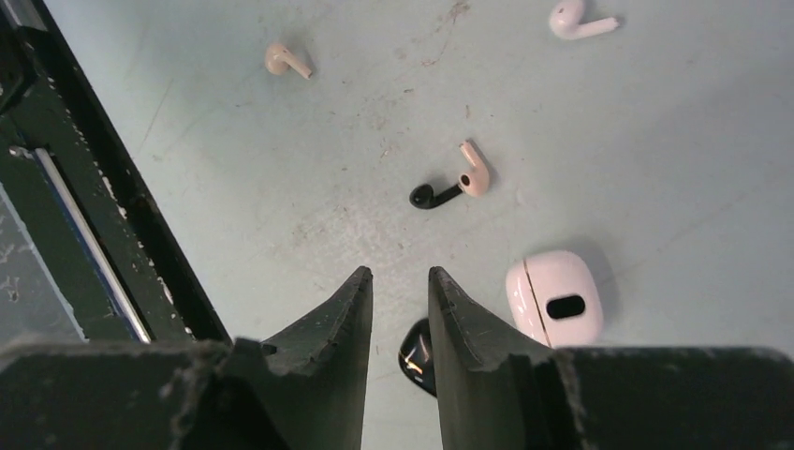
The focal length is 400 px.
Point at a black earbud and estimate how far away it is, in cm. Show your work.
Location: (422, 197)
Endpoints: (410, 196), (455, 196)
Span in the image = 455 − 410 = 45 px
Physical span ≈ 2.6 cm
Distance = focal length × physical span / span in the image = 400 × 2.6 / 45 = 23.1 cm
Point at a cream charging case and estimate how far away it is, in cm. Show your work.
Location: (552, 292)
Endpoints: (512, 312), (596, 290)
Span in the image = √((596 − 512)² + (312 − 290)²) = 87 px
Physical span ≈ 4.4 cm
Distance = focal length × physical span / span in the image = 400 × 4.4 / 87 = 20.2 cm
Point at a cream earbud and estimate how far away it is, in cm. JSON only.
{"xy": [566, 27], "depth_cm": 19.5}
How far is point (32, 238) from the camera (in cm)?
36.9
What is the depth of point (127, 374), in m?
0.03
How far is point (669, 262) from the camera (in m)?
0.20
